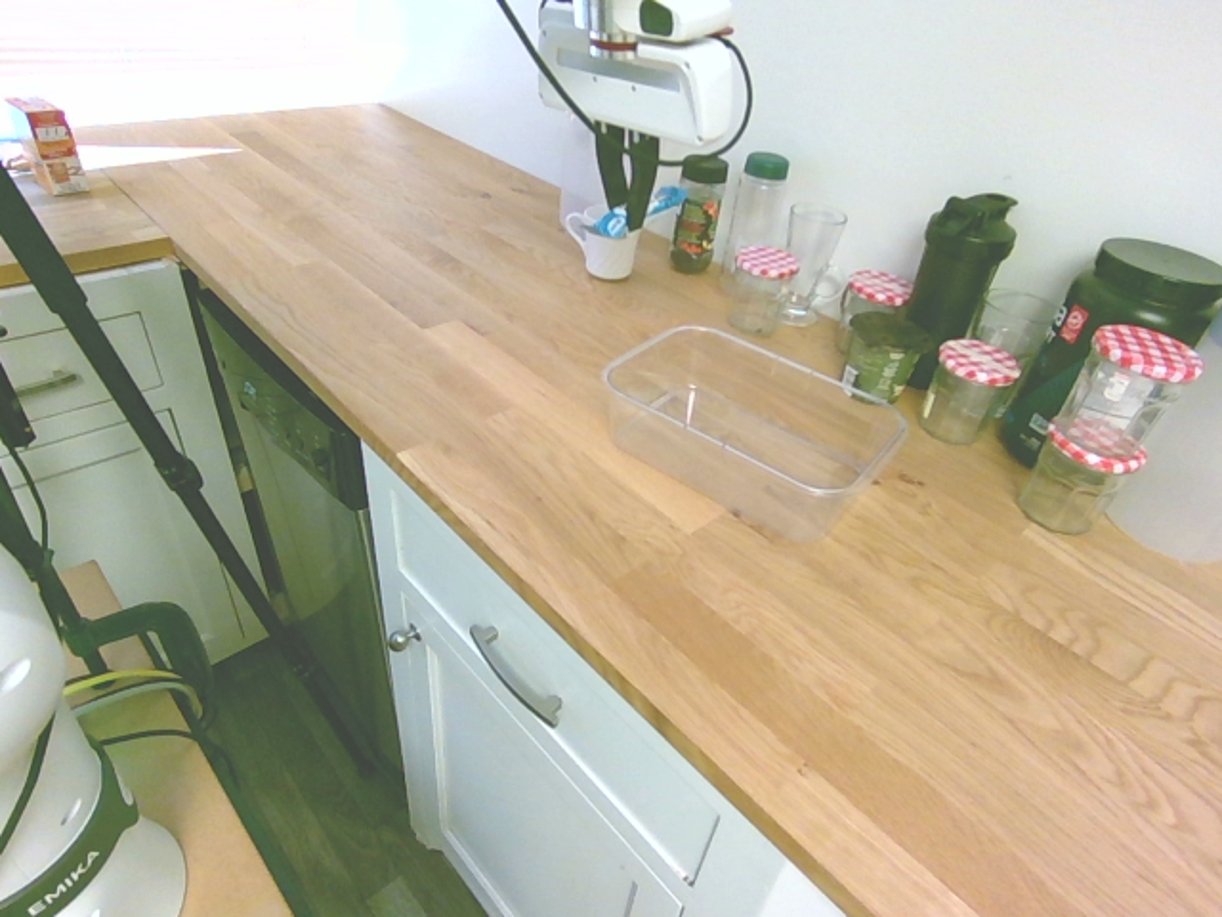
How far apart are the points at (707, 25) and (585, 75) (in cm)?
13.5
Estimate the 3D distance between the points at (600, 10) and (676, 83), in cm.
8.1
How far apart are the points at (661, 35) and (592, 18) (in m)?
0.06
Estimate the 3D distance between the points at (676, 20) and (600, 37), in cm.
8.5
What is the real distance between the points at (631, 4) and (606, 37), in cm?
4.2
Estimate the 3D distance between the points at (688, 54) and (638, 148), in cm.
10.8
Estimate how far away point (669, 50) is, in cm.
59.0
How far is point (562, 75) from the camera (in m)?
0.69
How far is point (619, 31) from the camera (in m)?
0.60
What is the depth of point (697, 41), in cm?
58.4
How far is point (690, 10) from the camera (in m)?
0.57
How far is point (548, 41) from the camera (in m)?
0.68
